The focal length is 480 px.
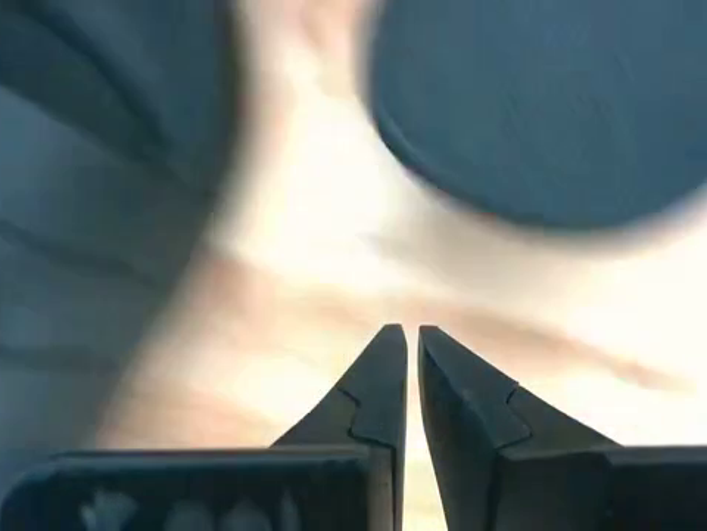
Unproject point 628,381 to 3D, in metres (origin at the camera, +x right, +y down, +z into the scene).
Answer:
(0.069, 0.029, 0.116)

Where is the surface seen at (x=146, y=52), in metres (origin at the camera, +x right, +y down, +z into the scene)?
(-0.051, -0.053, 0.120)

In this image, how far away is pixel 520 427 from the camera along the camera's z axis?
0.200 ft

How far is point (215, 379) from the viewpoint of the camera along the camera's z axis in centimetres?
14.8

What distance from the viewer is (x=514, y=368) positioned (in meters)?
0.12

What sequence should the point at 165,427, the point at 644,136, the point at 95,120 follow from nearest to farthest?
the point at 644,136 < the point at 95,120 < the point at 165,427

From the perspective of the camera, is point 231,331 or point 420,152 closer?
point 420,152

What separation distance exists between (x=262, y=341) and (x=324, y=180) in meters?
0.05

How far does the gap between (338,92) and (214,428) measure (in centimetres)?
10.7

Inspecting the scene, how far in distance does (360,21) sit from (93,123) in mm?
71

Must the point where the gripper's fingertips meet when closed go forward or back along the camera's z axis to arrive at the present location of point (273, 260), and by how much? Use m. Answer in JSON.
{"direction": "forward", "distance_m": 0.025}

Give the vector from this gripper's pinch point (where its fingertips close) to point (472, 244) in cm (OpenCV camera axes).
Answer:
(1.4, -2.4, 1.0)

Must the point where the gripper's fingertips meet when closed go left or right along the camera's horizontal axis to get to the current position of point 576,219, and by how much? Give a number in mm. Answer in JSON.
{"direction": "right", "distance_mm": 35}

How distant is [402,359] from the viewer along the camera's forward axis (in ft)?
0.28

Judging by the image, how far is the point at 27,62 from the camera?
0.396 ft

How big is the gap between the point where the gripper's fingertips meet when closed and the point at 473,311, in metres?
0.02

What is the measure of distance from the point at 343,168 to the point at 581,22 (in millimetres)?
62

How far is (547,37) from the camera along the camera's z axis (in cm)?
9.9

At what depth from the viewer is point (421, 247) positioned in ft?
0.40

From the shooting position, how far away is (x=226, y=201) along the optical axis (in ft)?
0.44

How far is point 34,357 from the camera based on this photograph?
145mm

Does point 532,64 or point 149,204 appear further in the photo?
point 149,204

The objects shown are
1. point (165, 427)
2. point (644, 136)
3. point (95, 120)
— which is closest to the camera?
point (644, 136)

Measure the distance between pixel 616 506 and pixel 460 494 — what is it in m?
0.04

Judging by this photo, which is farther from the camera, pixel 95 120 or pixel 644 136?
pixel 95 120

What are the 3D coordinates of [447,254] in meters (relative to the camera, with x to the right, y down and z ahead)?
(0.024, -0.003, 0.120)

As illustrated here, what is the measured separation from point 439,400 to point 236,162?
84mm
